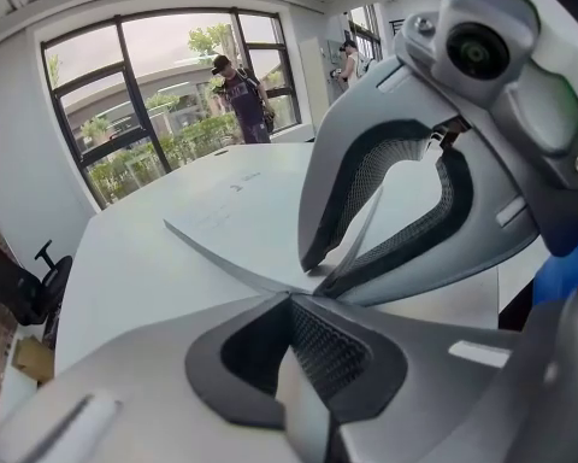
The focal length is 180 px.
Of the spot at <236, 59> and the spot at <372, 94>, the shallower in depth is the spot at <372, 94>.
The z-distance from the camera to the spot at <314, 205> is 11 centimetres.
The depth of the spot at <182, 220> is 23 centimetres.
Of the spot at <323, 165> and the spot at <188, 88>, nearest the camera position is the spot at <323, 165>.
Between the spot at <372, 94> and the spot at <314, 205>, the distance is 8 centimetres.
